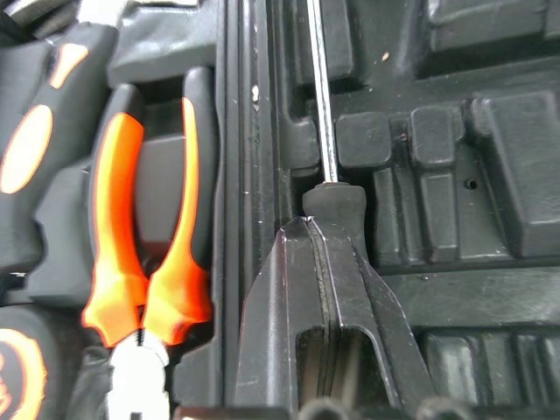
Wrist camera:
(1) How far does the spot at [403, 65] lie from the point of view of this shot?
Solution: roughly 126 mm
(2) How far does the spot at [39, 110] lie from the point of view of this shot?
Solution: roughly 143 mm
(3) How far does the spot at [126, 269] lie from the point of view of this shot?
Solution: roughly 118 mm
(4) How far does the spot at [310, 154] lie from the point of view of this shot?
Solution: roughly 115 mm
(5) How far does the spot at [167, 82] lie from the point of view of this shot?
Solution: roughly 143 mm
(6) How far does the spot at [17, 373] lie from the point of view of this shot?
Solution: roughly 118 mm
